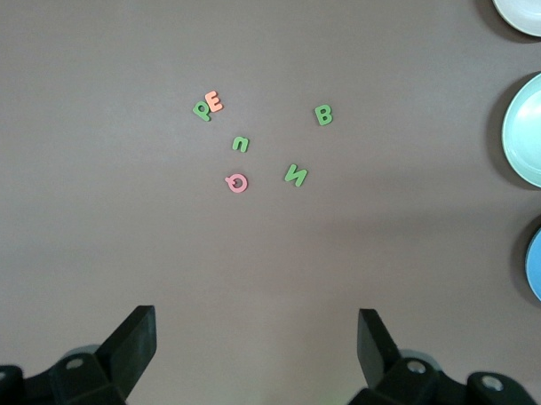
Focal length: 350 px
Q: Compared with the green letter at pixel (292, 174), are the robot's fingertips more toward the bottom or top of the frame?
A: bottom
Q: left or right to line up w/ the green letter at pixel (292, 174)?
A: right
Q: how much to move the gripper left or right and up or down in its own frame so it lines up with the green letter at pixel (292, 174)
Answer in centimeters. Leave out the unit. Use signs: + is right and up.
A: (3.3, 6.1)
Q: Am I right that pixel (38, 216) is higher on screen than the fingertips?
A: yes
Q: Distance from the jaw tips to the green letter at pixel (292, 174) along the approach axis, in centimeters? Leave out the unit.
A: 43.9
